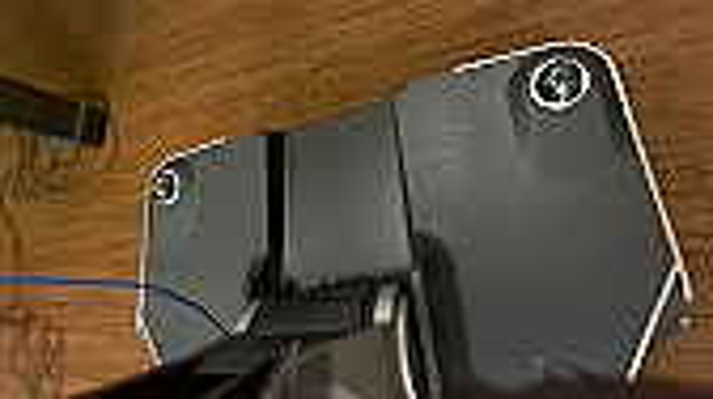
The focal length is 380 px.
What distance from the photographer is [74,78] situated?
3.311ft

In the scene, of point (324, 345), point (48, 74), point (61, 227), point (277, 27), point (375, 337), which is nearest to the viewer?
point (324, 345)

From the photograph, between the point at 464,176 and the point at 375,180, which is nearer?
the point at 464,176

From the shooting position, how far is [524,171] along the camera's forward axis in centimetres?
40.2

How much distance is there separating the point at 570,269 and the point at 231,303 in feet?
1.306

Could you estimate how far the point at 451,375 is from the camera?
369 millimetres

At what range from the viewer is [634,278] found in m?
0.346

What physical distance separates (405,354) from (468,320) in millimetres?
92

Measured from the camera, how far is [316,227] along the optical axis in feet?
1.689

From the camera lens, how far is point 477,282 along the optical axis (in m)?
0.389

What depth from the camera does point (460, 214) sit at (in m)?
0.413

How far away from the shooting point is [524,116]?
411mm

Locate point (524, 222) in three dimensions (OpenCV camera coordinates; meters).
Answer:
(0.173, 0.024, 0.392)

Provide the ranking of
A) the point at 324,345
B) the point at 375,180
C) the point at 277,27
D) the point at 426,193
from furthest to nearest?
the point at 277,27 > the point at 375,180 > the point at 426,193 > the point at 324,345

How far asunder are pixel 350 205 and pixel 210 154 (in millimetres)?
234

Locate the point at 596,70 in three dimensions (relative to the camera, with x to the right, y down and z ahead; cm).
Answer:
(24.6, -13.2, 39.0)

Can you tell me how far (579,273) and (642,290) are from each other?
1.99 inches

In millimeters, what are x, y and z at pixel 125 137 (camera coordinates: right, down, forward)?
(-526, -140, 876)

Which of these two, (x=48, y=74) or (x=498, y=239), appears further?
(x=48, y=74)

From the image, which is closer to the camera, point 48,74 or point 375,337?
point 375,337

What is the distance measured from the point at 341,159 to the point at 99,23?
805 millimetres

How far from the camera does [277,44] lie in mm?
753

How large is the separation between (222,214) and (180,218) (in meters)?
0.079
